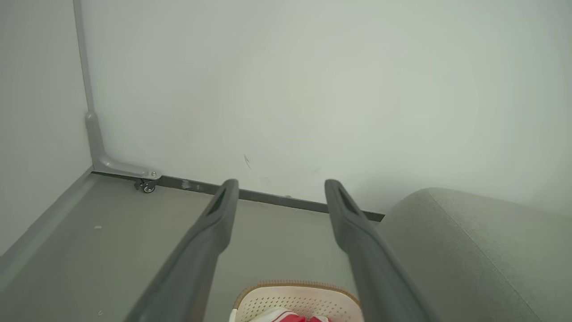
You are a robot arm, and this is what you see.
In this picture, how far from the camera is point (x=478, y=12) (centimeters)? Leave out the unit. 56.8
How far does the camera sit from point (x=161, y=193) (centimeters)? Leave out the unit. 78.0
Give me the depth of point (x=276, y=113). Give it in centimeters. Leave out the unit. 71.4
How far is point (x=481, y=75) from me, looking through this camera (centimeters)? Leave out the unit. 66.2
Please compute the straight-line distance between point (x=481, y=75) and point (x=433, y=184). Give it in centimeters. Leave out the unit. 44.4
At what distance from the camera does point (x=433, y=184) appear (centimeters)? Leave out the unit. 91.2
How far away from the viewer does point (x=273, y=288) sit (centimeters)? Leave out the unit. 47.0
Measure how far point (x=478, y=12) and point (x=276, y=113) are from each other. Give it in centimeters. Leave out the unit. 65.1
